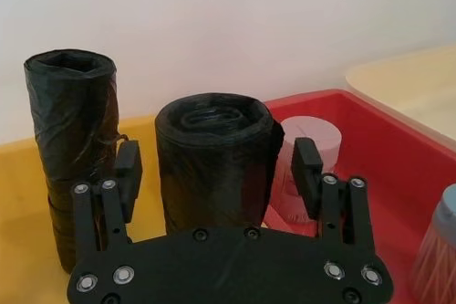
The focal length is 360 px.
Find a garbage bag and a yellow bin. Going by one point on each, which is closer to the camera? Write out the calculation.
Garbage bag: at (218, 140), depth ≈ 13.9 cm
Yellow bin: at (1, 279), depth ≈ 26.8 cm
Comparison: 13.9 < 26.8
Closer: garbage bag
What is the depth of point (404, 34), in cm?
56.0
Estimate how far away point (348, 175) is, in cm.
39.8
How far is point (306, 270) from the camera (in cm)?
9.2
